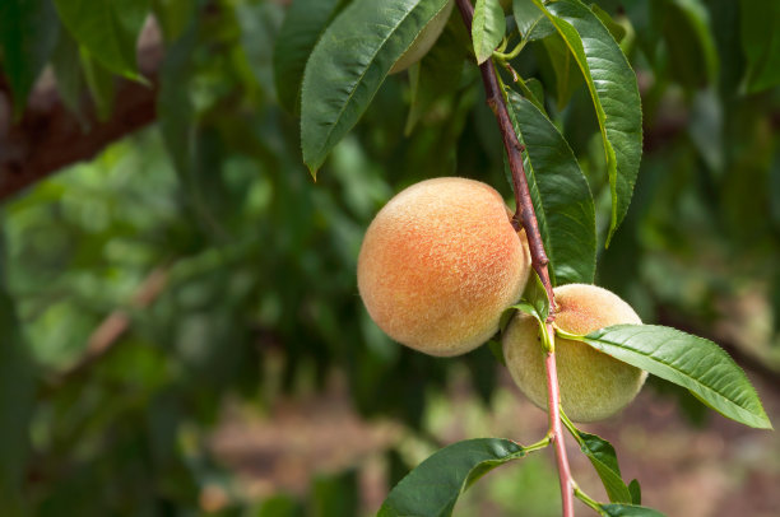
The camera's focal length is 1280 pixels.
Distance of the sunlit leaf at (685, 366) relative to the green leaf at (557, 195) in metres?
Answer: Roughly 0.081m.
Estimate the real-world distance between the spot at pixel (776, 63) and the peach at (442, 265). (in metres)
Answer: Somewhere around 0.251m.
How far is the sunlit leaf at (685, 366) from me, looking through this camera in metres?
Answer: I'd say 0.440m.
